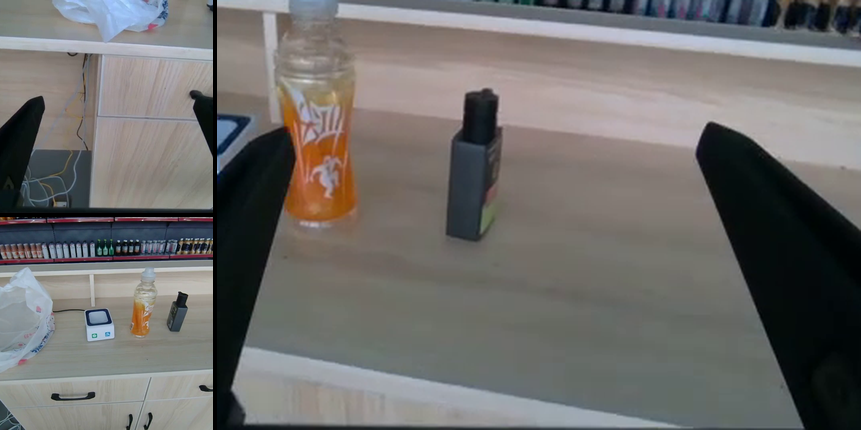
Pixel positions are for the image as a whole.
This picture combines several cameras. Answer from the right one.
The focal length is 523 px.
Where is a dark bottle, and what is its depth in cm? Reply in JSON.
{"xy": [474, 173], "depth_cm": 47.4}
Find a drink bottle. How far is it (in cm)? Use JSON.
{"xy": [314, 117], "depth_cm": 43.9}
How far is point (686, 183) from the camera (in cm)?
65.9
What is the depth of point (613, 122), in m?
0.752
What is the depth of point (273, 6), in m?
0.663
